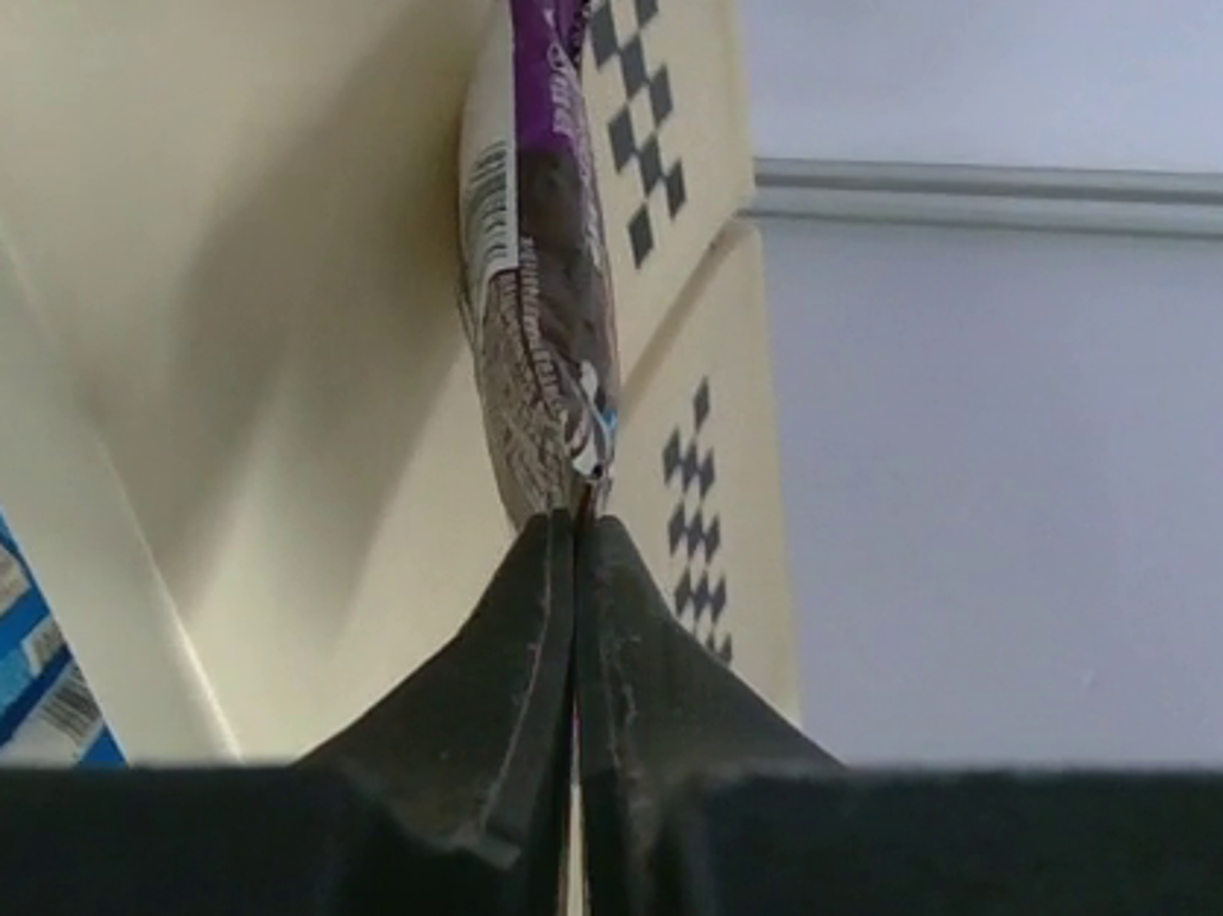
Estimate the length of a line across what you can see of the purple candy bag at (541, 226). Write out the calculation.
Actual size ≈ 1.9 cm
Edges: (461, 231), (602, 223)
Size in the image = √((602 - 461)² + (231 - 223)²) = 141 px
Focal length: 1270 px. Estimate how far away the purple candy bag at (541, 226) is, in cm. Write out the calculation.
Depth = focal length · actual size / size in the image = 1270 · 1.9 / 141 = 17.1 cm
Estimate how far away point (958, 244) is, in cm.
71.9
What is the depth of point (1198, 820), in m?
0.032
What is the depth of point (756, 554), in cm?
41.2
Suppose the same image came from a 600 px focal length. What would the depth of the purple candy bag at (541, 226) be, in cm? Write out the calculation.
Depth = focal length · actual size / size in the image = 600 · 1.9 / 141 = 8.1 cm
